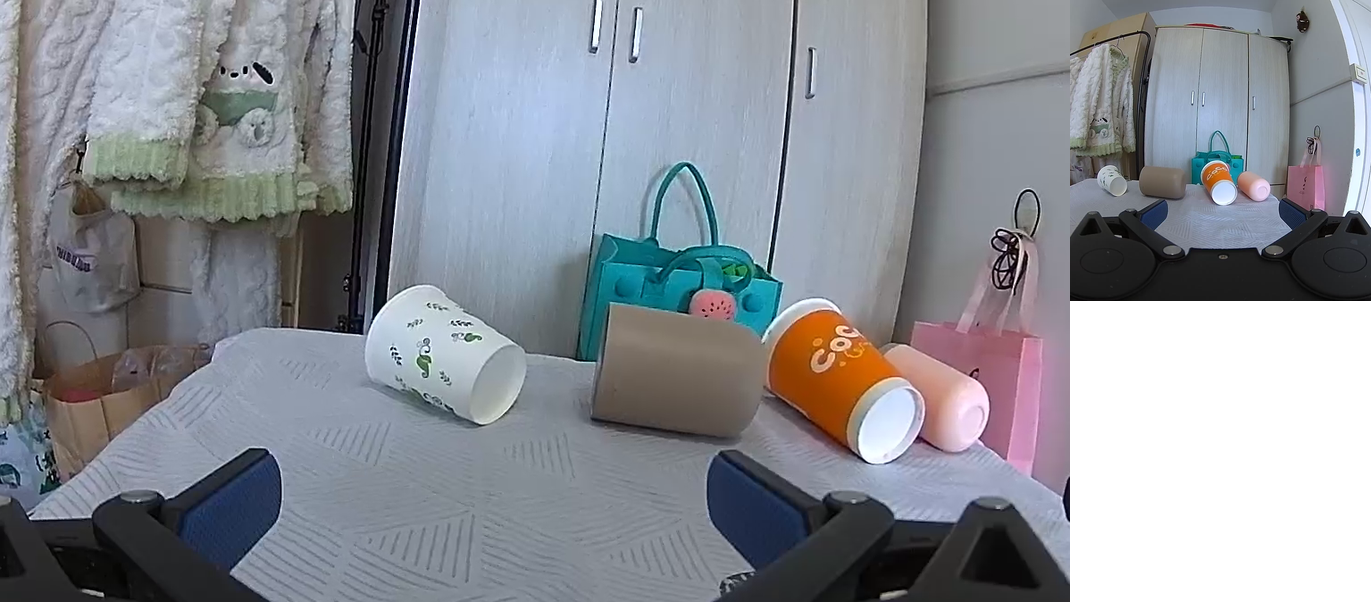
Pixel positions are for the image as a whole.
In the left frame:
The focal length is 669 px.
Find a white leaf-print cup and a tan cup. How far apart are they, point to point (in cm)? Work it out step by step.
White leaf-print cup: pixel (446, 367), depth ≈ 38.7 cm
Tan cup: pixel (676, 380), depth ≈ 39.7 cm
Gap in the image plane ≈ 14.1 cm
Depth gap = 39.7 - 38.7 = 1.0 cm
Distance = √(gap in the image plane² + depth gap²) = √(14.1² + 1.0²) = 14.1 cm
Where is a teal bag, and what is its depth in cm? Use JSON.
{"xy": [676, 285], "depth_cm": 96.2}
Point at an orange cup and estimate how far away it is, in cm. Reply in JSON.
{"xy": [842, 380], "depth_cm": 41.4}
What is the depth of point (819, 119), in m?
1.134
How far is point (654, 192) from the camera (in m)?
1.139
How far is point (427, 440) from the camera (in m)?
0.366
